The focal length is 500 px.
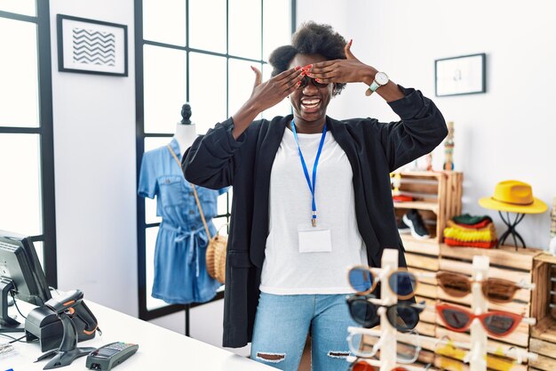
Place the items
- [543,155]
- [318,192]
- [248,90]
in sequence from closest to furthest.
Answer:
[318,192]
[543,155]
[248,90]

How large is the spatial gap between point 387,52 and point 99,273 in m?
2.63

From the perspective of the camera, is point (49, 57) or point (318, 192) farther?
point (49, 57)

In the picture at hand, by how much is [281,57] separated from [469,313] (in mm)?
1183

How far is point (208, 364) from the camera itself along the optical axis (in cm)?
141

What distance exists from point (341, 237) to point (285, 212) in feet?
0.62

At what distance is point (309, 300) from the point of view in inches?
58.8

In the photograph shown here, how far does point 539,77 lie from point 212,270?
7.56ft

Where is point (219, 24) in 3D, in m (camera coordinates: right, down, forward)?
(-0.40, -1.10, 3.42)

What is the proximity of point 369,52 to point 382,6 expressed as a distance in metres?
0.36

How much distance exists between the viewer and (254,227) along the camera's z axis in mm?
1550

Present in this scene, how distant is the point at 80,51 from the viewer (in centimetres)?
252

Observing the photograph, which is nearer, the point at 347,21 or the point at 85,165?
the point at 85,165

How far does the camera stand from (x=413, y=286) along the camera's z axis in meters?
0.92

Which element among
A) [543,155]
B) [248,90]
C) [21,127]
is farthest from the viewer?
[248,90]

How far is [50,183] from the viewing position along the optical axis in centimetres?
248

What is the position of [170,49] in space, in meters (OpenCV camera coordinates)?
(-0.67, -0.84, 3.09)

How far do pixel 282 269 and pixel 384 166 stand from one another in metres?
0.46

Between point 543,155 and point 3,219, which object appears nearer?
point 3,219

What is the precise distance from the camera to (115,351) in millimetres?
1419

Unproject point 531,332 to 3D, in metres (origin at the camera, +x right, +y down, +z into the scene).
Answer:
(1.43, 0.82, 2.82)

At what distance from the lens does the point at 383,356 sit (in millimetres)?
913

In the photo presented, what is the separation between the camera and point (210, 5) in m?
3.35
